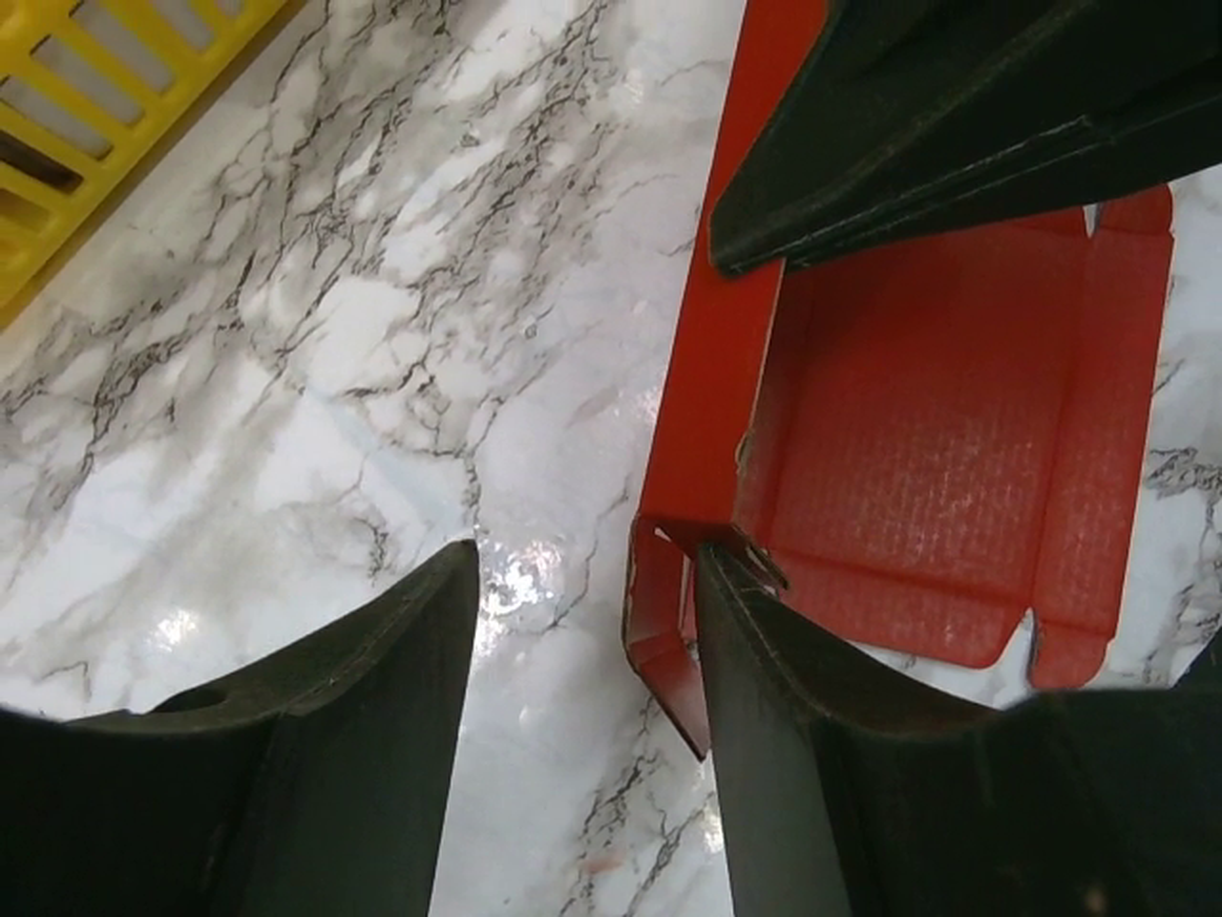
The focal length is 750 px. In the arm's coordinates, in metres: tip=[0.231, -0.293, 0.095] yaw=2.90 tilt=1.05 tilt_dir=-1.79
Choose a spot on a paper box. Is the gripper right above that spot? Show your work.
Paper box: at (953, 404)
Spot straight below the gripper: (609, 576)
Offset right in the picture ≈ 0.106 m
Offset up in the picture ≈ 0.050 m
Picture right, in the arm's axes = (cos(yaw), sin(yaw)) = (cos(2.90), sin(2.90)) = (-0.971, 0.239)
Picture up, in the arm's axes = (-sin(yaw), cos(yaw)) = (-0.239, -0.971)
Move = offset right × picture right + offset up × picture up = 0.106 × (-0.971, 0.239) + 0.050 × (-0.239, -0.971) = (-0.115, -0.023) m
Target = tip + move = (0.231, -0.293) + (-0.115, -0.023) = (0.116, -0.316) m
Distance to move = √((-0.115)² + (-0.023)²) = 0.117 m
Lined up (within 0.02 m)? 0.117 ≥ 0.02, so no
